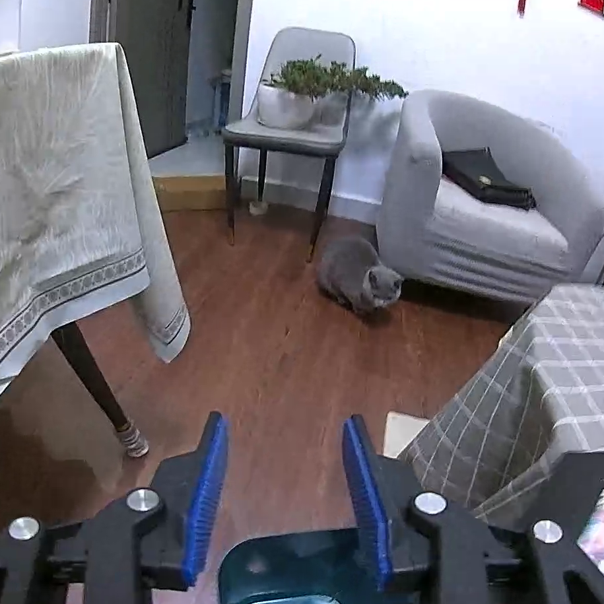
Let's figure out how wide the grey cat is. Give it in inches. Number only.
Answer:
7.3
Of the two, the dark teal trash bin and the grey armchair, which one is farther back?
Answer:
grey armchair
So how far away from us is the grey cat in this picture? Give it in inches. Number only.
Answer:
44.3
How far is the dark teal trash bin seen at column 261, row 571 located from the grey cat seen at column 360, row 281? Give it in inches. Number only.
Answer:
32.7
